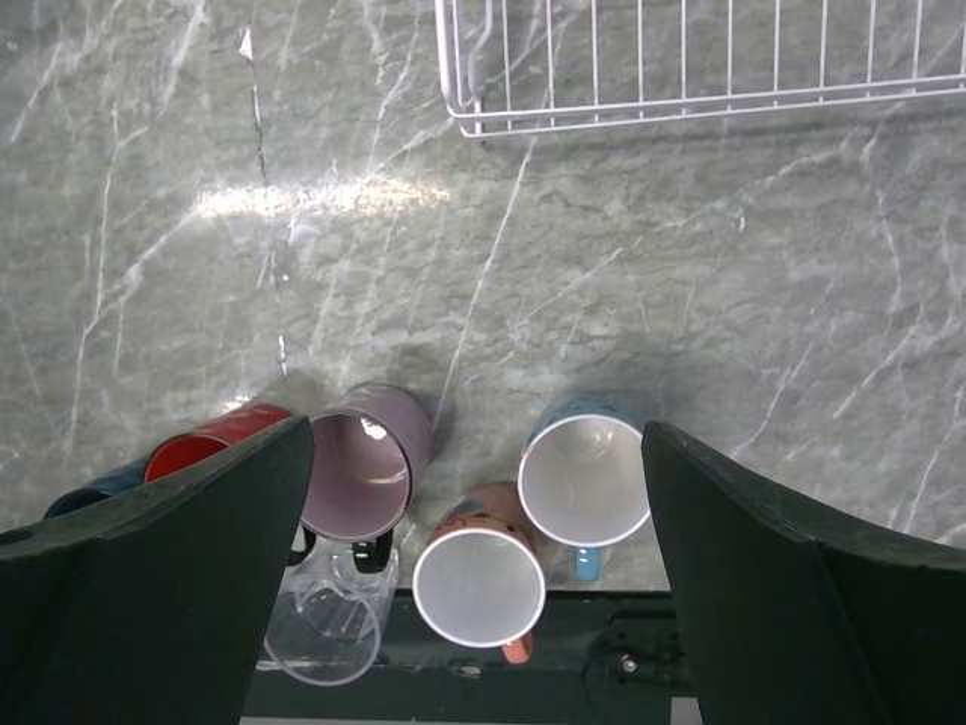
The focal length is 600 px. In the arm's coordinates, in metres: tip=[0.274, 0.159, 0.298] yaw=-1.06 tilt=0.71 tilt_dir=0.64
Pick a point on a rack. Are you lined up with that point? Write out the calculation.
Rack: pixel (679, 62)
Spot straight below the gripper: (534, 316)
Offset right in the picture: about 0.094 m
Offset up in the picture: about 0.171 m
Picture right, in the arm's axes = (cos(yaw), sin(yaw)) = (cos(-1.06), sin(-1.06)) = (0.489, -0.872)
Picture up, in the arm's axes = (-sin(yaw), cos(yaw)) = (0.872, 0.489)
Move = offset right * picture right + offset up * picture up = 0.094 * (0.489, -0.872) + 0.171 * (0.872, 0.489) = (0.195, 0.002) m
Goal = tip + move = (0.274, 0.159) + (0.195, 0.002) = (0.469, 0.161) m
Distance to move = sqrt(0.195^2 + 0.002^2) = 0.195 m
Lined up (within 0.02 m)? 0.195 >= 0.02, so no
